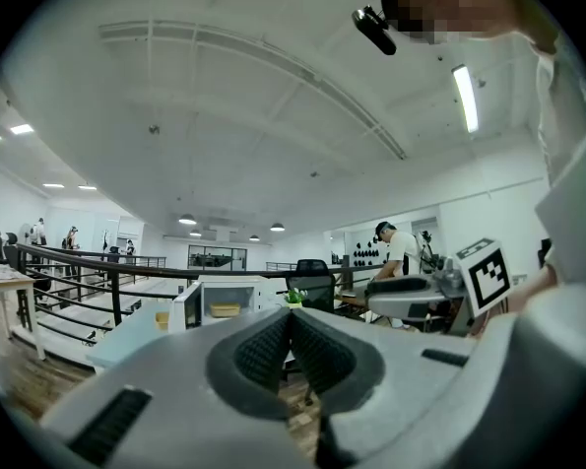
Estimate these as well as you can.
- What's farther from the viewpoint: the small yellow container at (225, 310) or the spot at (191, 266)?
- The spot at (191, 266) is deeper.
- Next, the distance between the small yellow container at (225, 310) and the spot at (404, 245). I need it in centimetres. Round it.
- Estimated: 150 centimetres.
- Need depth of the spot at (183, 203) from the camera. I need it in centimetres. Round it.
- Looks like 510 centimetres.
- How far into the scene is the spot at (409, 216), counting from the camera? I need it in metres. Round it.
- 3.93 metres or so.
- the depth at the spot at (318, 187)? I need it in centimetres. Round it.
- Somewhere near 491 centimetres.
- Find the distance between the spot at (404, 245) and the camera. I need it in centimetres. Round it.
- It's about 117 centimetres away.
